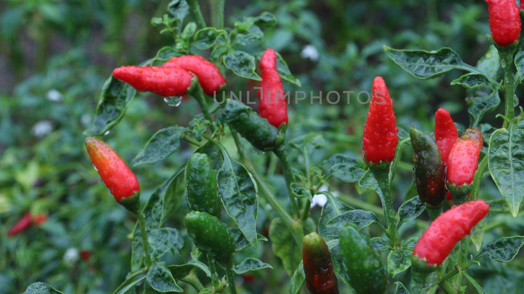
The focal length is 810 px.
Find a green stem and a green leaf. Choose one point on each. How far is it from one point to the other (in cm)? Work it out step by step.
Green stem: at (386, 198), depth ≈ 29.1 cm
Green leaf: at (239, 196), depth ≈ 30.4 cm
Difference in the image plane ≈ 5.4 cm
Depth difference = 30.4 - 29.1 = 1.3 cm
Distance = sqrt(difference in the image plane^2 + depth difference^2) = sqrt(5.4^2 + 1.3^2) = 5.6 cm
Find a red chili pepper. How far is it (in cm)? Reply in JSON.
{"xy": [380, 126], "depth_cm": 28.2}
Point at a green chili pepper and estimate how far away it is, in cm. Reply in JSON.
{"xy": [428, 169], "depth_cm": 27.4}
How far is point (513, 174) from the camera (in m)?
0.279
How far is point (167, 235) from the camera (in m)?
0.312
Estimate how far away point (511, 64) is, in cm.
29.4
